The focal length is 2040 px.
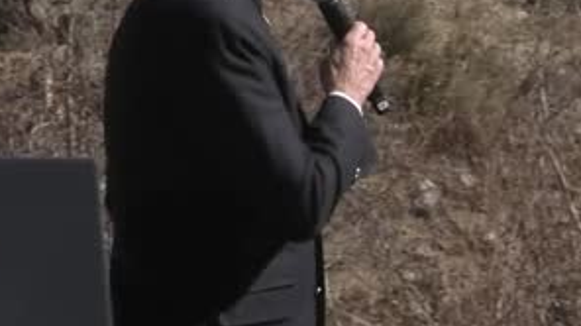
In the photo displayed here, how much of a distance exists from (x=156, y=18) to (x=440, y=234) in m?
3.61

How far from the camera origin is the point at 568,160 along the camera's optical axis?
17.4ft

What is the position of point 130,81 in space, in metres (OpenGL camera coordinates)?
(-0.25, 0.13, -3.16)

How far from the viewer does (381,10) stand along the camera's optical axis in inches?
526

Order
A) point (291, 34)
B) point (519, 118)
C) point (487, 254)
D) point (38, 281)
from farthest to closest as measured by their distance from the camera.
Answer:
point (291, 34) > point (519, 118) > point (487, 254) > point (38, 281)

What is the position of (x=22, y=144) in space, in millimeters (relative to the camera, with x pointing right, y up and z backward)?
(-997, 69, -7569)

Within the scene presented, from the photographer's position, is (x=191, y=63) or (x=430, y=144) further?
(x=430, y=144)

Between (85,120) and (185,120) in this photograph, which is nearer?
(185,120)

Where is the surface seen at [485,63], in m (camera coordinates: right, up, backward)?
(1.13, 0.57, -11.91)

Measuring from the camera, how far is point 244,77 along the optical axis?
3.06 metres

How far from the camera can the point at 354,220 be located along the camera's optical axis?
23.9ft

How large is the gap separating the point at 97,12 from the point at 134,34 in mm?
4972

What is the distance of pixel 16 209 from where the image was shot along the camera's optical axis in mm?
2864

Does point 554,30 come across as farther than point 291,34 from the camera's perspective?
No

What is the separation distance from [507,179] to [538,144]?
14 cm

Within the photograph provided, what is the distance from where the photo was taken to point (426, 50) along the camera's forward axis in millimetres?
12750

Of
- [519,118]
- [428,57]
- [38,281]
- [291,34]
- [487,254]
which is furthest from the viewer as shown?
[428,57]

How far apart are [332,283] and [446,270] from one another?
1187mm

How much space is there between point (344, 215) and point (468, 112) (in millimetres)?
2947

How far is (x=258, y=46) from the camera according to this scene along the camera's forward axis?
3.10m

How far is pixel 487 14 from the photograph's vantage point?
44.4 ft

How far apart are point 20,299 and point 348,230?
4.58m

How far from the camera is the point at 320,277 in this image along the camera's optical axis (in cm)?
337
